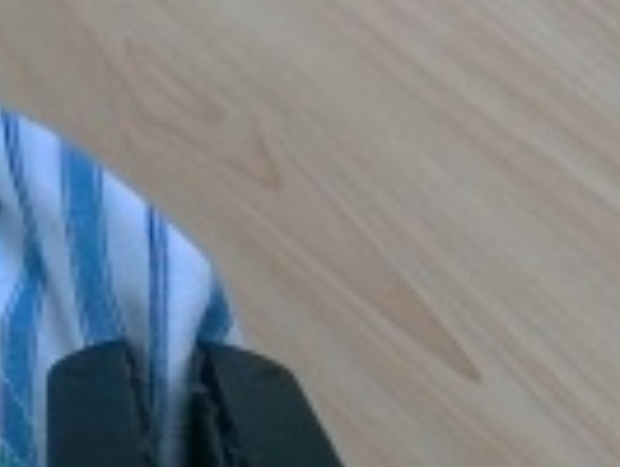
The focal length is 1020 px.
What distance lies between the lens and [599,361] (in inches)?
11.07

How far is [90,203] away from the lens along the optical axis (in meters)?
0.091

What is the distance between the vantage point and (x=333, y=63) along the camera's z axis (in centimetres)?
31.1

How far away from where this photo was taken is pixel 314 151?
291 mm

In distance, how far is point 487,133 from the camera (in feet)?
1.028

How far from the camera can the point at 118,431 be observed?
0.077 meters

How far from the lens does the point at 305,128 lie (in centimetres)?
29.5

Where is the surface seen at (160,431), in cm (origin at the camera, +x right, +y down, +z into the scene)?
(-1.3, 1.7, 8.8)

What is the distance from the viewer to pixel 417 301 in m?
0.274

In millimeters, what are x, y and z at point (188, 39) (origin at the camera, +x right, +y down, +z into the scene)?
(-36, -55, 300)

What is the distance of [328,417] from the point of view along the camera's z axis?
247 mm

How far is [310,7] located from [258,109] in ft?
0.146

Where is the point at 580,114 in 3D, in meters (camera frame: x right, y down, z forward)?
(0.076, -0.033, 0.328)
